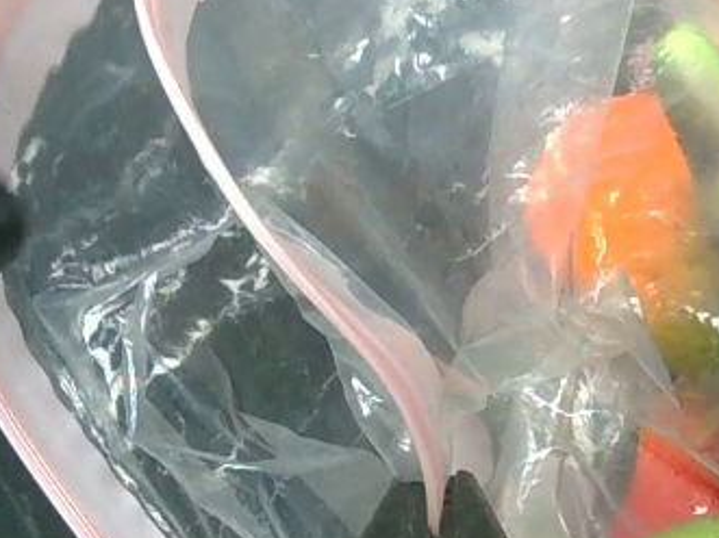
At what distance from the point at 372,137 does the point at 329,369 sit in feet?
0.249

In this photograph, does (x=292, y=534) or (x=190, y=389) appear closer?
(x=292, y=534)

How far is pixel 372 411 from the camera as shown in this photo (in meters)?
0.303

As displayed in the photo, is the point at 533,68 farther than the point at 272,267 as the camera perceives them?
No

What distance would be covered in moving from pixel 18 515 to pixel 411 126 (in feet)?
0.699

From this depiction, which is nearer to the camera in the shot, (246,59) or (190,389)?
(246,59)

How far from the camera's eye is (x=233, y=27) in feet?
1.023

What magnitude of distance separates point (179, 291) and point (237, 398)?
0.143 feet

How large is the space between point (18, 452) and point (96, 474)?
0.103 feet

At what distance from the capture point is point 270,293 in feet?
1.052

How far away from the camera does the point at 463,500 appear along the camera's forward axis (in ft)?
0.412

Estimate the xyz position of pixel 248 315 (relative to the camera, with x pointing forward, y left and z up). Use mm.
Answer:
(324, 37, -16)

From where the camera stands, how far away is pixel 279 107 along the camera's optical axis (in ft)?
1.019

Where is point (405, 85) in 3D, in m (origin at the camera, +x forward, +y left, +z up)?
(0.301, -0.015, 0.056)

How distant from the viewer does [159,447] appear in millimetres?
337

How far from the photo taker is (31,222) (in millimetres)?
364

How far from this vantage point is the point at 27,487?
36.5cm
